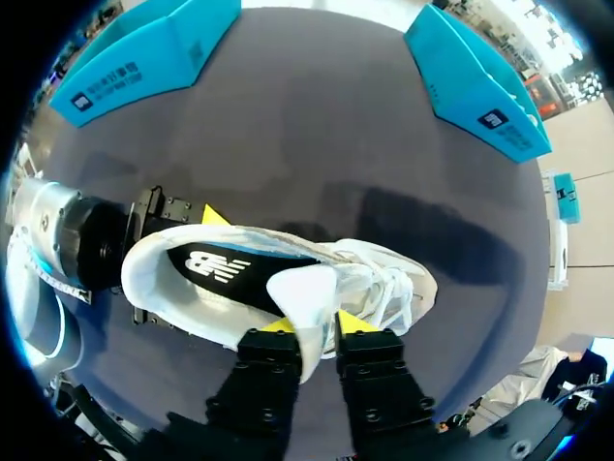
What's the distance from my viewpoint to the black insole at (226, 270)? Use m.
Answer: 0.169 m
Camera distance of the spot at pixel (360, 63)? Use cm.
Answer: 25.9 cm
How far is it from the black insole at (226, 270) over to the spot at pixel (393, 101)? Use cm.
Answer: 33.2 cm
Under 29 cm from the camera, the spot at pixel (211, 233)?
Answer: yep
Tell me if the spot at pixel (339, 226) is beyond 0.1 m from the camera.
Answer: yep
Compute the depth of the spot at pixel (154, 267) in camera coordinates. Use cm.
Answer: 11.9 cm
